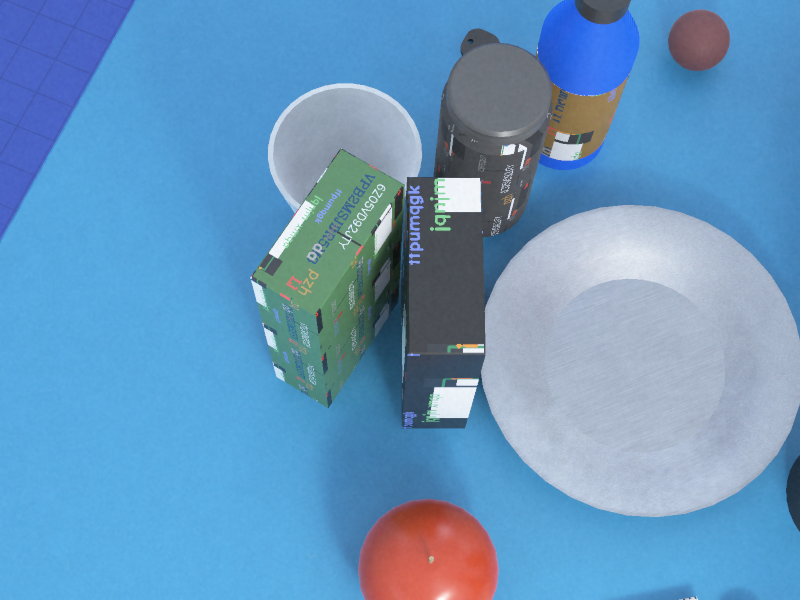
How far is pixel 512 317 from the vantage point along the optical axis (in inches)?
31.95

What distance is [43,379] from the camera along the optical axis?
81.0 cm

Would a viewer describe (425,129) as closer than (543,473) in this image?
No

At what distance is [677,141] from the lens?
2.852 ft

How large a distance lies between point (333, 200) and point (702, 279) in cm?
28.4

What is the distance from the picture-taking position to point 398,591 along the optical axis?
0.707 m

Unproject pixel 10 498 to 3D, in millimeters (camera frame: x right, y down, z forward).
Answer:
(-231, 118, 786)

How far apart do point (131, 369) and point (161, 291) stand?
2.09 inches

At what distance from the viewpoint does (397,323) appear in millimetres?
825

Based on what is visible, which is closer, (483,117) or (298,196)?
(483,117)

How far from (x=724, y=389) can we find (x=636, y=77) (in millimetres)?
220

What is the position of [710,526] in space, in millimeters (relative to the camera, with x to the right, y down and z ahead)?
(185, 135, 788)

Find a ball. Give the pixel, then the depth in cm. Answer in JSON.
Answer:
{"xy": [699, 40], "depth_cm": 85.2}

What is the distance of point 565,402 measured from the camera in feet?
2.647

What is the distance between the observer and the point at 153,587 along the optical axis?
771 mm

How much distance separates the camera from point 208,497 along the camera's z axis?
2.586ft

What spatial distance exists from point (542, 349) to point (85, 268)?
0.290 meters

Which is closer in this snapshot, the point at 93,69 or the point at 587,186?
the point at 587,186
